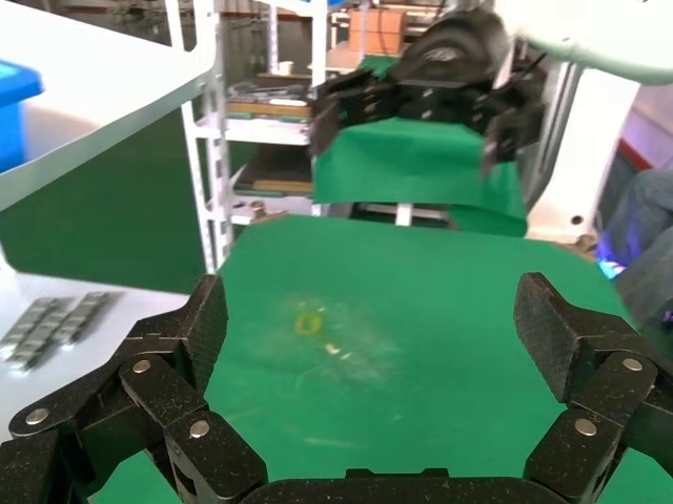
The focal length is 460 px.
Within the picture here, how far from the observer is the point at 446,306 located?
641 millimetres

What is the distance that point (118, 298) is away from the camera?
0.77 m

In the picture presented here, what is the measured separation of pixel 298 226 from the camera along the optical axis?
79.3cm

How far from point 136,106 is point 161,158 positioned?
9.052ft

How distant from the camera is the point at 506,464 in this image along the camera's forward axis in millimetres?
447

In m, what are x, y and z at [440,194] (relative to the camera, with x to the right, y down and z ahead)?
(0.312, -0.172, 1.380)

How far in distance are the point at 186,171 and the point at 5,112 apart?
2682 mm

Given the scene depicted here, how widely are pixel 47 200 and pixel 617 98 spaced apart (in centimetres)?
281.2

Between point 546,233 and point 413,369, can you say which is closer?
point 413,369

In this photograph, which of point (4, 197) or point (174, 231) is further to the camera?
point (174, 231)

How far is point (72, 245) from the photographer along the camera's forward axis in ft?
7.03

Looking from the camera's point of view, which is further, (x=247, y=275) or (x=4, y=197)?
(x=247, y=275)

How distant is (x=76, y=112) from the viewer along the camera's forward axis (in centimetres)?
42.7

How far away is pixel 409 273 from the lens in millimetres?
702

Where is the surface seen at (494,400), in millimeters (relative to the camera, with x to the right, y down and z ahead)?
(178, 168, 511)

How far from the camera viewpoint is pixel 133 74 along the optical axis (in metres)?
0.51

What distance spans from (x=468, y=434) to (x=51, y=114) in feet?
1.68

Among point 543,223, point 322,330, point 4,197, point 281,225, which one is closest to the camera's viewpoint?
point 4,197

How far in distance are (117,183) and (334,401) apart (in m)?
2.58

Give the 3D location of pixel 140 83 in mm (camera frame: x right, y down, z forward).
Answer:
(-213, -184, 498)

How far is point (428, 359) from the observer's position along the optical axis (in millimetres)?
556

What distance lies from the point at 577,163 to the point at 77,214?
8.085 ft

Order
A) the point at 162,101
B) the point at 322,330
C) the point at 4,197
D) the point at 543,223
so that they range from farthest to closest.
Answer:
1. the point at 543,223
2. the point at 322,330
3. the point at 162,101
4. the point at 4,197
